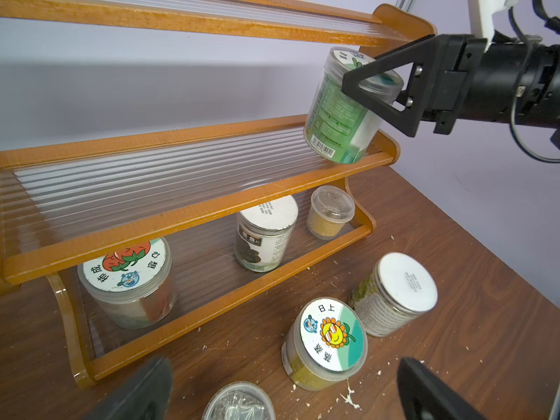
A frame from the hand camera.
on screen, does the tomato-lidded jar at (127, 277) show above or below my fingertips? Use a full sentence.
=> In the photo, the tomato-lidded jar at (127, 277) is above the fingertips.
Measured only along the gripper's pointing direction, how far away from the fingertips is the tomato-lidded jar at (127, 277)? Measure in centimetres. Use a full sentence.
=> Measured along the approach axis, the fingertips are short of the tomato-lidded jar at (127, 277) by 13 centimetres.
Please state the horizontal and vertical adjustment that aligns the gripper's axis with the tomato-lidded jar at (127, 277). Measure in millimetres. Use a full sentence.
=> The sideways and vertical offset from the gripper's axis to the tomato-lidded jar at (127, 277) is 153 millimetres to the left and 60 millimetres down.
